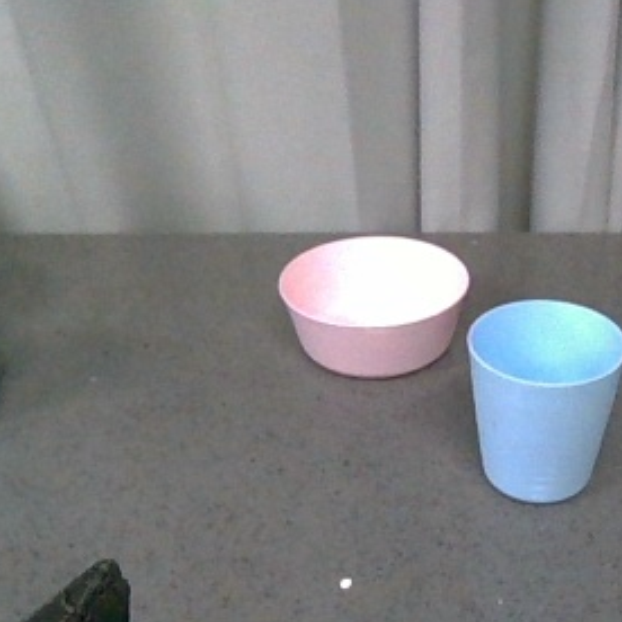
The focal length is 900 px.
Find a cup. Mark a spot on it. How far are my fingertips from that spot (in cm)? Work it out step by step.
Where the fingertips would meet: at (492, 582), depth ≈ 10.0 cm
Cup: at (548, 359), depth ≈ 48.0 cm
Ahead = object depth - fingertip depth = 48.0 - 10.0 = 38.0 cm
Right of the fingertips ≈ 6.0 cm
Down from the fingertips ≈ -3.4 cm
Total distance = √(ahead² + right² + down²) = √(38.0² + 6.0² + (-3.4)²) = 38.6 cm
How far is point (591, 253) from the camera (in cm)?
72.3
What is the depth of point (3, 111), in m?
0.703
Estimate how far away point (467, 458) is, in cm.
49.6
